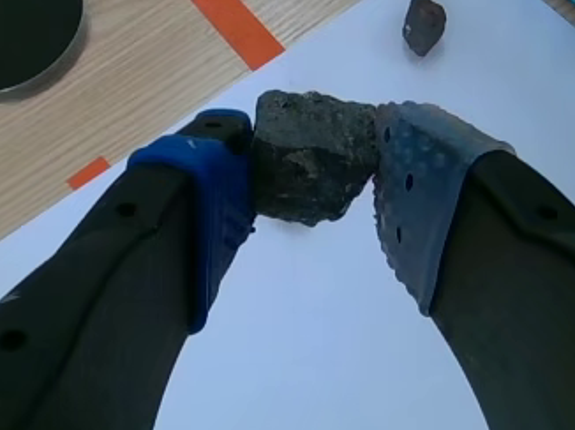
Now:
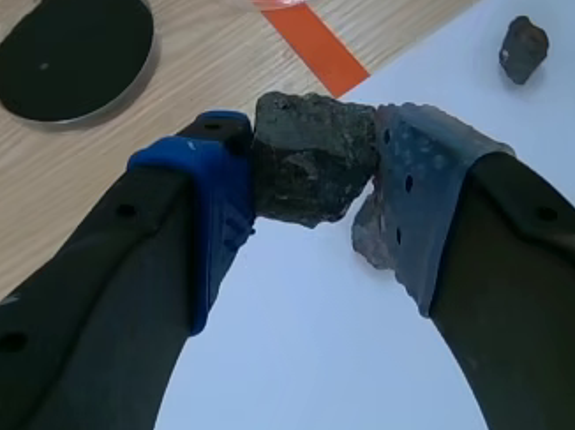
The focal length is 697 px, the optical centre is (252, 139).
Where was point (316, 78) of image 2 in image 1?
[235, 52]
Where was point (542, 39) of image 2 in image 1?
[440, 14]
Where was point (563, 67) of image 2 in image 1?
[461, 40]
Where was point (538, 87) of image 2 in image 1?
[439, 57]
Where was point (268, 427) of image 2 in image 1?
[183, 370]
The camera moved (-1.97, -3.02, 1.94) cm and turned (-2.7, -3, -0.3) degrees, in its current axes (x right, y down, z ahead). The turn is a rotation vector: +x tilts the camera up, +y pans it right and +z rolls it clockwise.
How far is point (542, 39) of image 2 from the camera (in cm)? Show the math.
Same point in image 1: (440, 14)
Lens distortion: small
Without the rotation = (440, 14) rotated by (2.7, 3, 0.3) degrees = (483, -21)
Shift in y = -21 − 39 = -60 px
Pixels from centre = -21 − 139 = -160 px
Depth = (focal length × move down − pixels from centre × move ahead) / shift = (697 × (-3.02) − (-160) × 1.94) / (-60) = (-2104.94 − (-310.4)) / (-60) = -1794.54 / (-60) = 29.9 cm
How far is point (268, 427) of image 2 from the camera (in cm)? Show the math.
Same point in image 1: (183, 370)
Lens distortion: small
Without the rotation = (183, 370) rotated by (2.7, 3, 0.3) degrees = (219, 333)
Shift in y = 333 − 427 = -94 px
Pixels from centre = 333 − 139 = 194 px
Depth = (focal length × move down − pixels from centre × move ahead) / shift = (697 × (-3.02) − 194 × 1.94) / (-94) = (-2104.94 − 376.36) / (-94) = -2481.3 / (-94) = 26.4 cm
